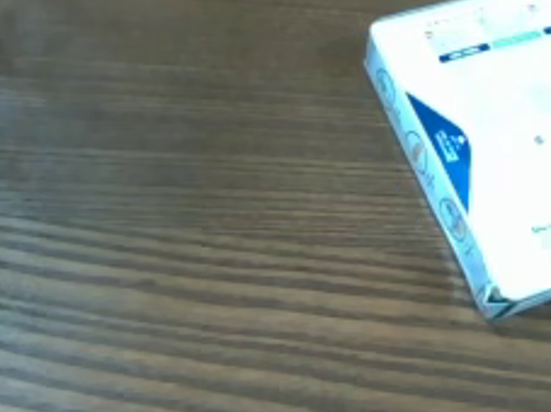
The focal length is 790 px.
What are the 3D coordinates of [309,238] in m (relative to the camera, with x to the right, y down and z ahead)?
(0.012, 0.011, 0.264)

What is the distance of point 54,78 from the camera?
28.9 cm

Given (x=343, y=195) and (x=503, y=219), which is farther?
(x=343, y=195)

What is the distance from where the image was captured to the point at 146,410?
0.241 metres

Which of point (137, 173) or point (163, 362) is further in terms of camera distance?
point (137, 173)

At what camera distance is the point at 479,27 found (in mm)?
272

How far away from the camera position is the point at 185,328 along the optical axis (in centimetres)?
25.1

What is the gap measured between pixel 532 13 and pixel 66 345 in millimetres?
194

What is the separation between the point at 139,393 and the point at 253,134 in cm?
9.5

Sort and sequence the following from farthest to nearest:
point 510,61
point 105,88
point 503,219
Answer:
point 105,88 > point 510,61 > point 503,219

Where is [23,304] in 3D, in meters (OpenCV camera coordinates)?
(-0.077, 0.030, 0.254)

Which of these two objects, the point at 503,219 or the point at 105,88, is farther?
the point at 105,88

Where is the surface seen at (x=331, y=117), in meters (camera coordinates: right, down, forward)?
(0.021, -0.032, 0.284)

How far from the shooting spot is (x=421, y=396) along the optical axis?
0.243 meters

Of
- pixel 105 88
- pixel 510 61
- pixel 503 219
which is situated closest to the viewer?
pixel 503 219

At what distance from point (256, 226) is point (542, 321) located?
99 mm

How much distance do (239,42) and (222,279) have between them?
9.4 centimetres

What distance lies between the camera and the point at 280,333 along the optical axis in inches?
9.87

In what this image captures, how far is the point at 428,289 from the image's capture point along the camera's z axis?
257 millimetres

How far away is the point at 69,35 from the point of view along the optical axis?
0.298 meters

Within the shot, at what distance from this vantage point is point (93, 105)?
28.5cm

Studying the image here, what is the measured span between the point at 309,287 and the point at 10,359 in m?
0.092

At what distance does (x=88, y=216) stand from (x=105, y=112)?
0.132ft
